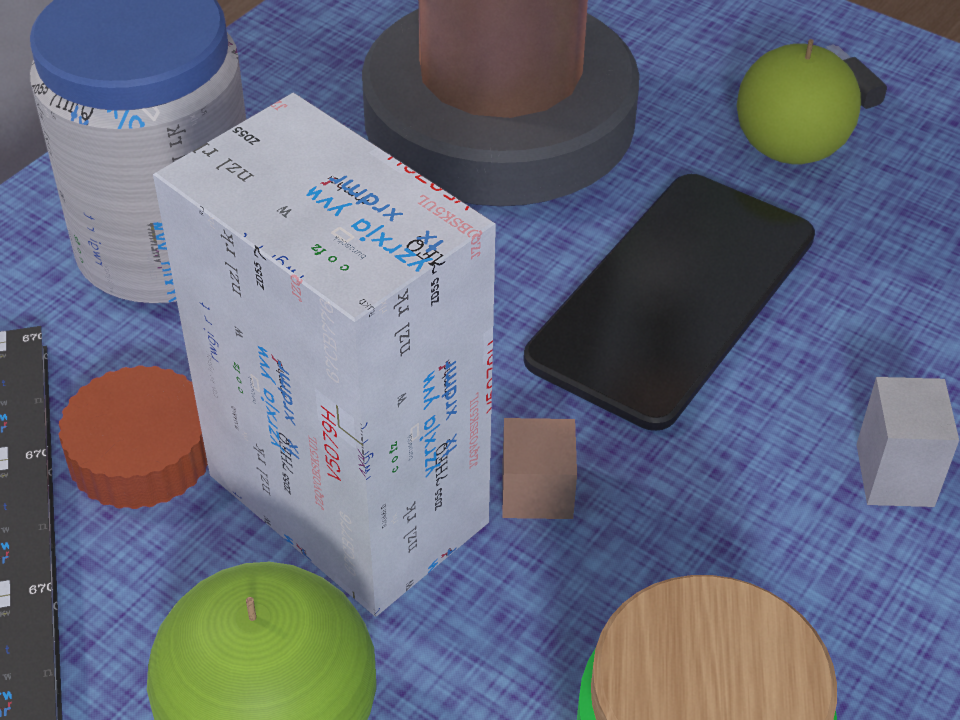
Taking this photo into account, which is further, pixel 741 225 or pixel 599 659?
pixel 741 225

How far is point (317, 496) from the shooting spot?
57.1cm

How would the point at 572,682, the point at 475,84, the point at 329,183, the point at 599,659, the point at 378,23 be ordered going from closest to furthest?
the point at 599,659 → the point at 329,183 → the point at 572,682 → the point at 475,84 → the point at 378,23

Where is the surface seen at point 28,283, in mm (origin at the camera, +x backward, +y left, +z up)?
(-718, 210, 36)

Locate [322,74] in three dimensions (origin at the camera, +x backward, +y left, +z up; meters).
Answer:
(-0.829, 0.085, 0.154)

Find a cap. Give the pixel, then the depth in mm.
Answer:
(134,437), 629 mm

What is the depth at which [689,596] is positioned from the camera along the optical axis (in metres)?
0.467

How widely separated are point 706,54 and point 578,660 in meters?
0.394

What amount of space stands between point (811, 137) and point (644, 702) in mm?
385

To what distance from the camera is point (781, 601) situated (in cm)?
46.6

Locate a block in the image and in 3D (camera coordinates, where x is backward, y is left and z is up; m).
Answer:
(906, 441), at (-0.604, -0.167, -0.032)

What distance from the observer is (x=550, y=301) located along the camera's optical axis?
0.713 metres

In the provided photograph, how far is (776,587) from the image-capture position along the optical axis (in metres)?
0.606

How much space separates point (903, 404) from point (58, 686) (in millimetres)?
344

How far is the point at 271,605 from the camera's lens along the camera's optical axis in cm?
51.3

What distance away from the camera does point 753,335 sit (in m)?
0.700

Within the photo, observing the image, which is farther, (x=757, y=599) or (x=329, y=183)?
(x=329, y=183)

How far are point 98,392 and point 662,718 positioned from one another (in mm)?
308

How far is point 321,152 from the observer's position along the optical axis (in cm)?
52.9
